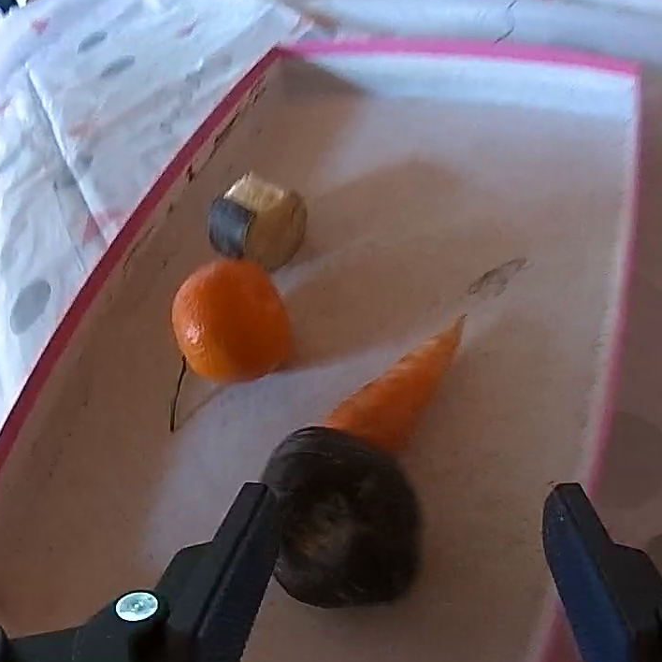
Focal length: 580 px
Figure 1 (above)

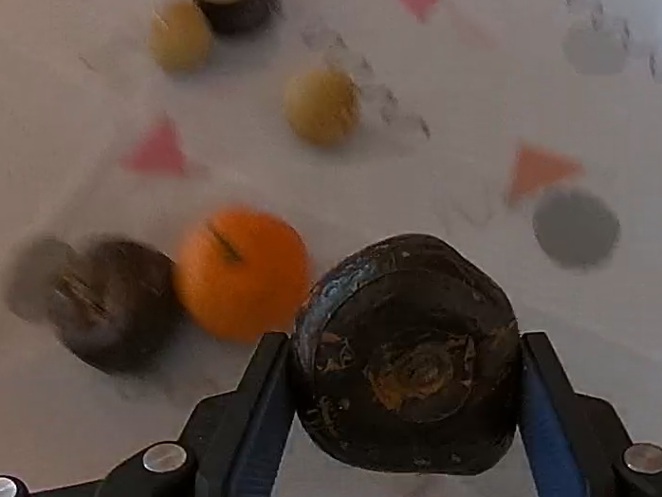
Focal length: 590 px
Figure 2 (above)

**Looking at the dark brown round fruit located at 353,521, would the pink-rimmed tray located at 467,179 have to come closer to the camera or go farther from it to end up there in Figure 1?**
closer

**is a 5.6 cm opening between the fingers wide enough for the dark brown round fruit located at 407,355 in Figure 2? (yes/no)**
yes

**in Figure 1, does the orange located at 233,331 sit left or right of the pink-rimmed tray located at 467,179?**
left

